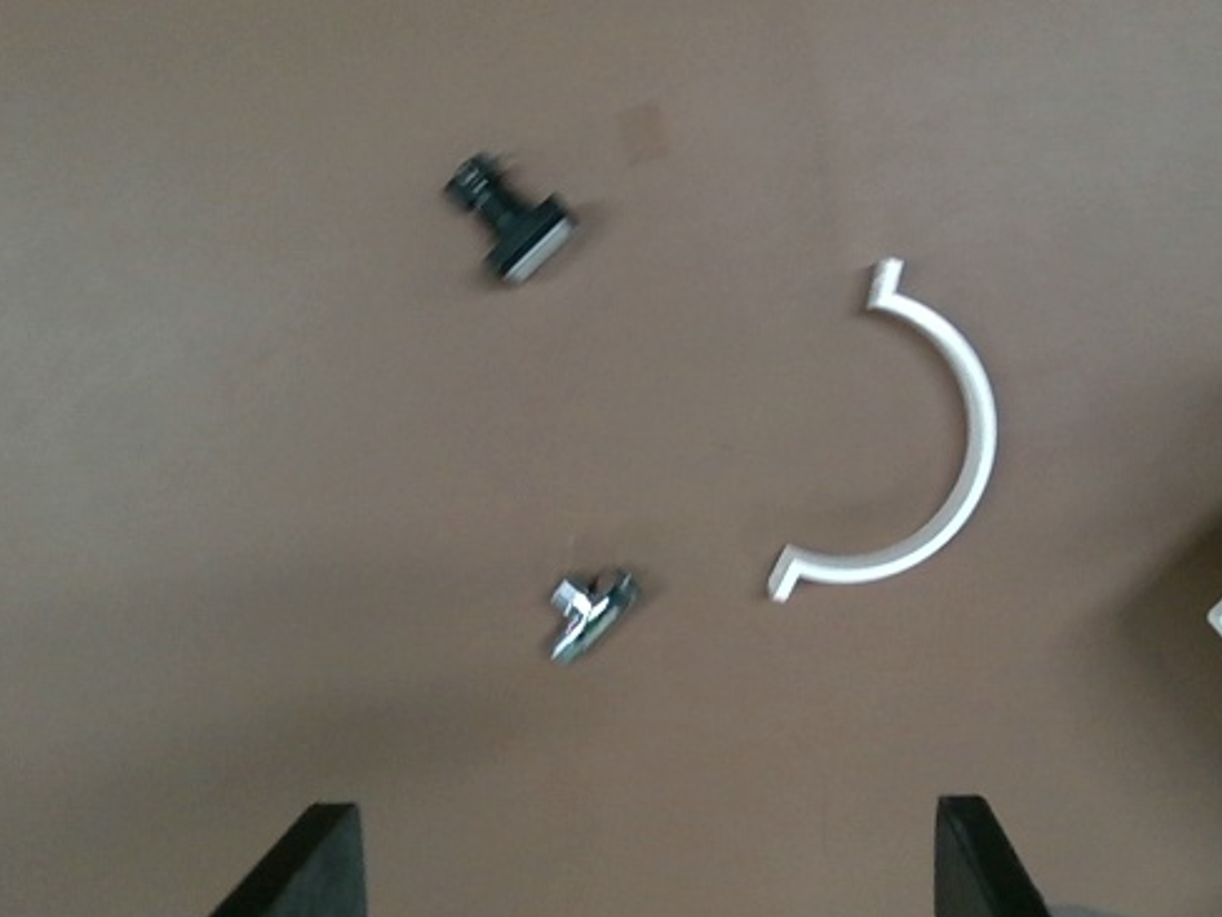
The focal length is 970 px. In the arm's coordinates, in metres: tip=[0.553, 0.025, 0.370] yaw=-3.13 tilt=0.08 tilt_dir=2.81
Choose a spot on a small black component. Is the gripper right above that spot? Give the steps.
Small black component: pixel (527, 231)
Spot straight below the gripper: (646, 487)
Error right in the picture: about -0.057 m
Error up in the picture: about 0.139 m
Picture right, in the arm's axes = (cos(yaw), sin(yaw)) = (cos(-3.13), sin(-3.13)) = (-1.000, -0.012)
Picture up, in the arm's axes = (-sin(yaw), cos(yaw)) = (0.012, -1.000)
Move = error right * picture right + error up * picture up = -0.057 * (-1.000, -0.012) + 0.139 * (0.012, -1.000) = (0.059, -0.138) m
Target = tip + move = (0.553, 0.025) + (0.059, -0.138) = (0.612, -0.113) m
Distance to move = sqrt(0.059^2 + (-0.138)^2) = 0.150 m
Lined up (within 0.02 m)? 0.150 >= 0.02, so no
